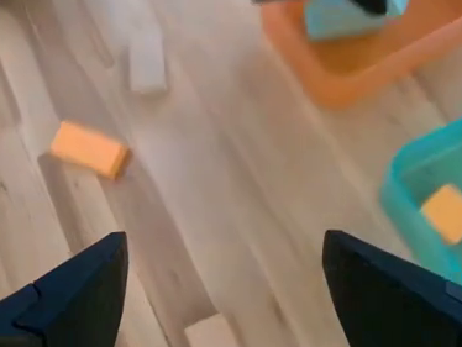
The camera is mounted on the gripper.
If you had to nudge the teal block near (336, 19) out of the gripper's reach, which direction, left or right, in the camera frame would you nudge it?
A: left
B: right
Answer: B
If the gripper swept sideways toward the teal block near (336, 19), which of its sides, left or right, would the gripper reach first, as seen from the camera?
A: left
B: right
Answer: A
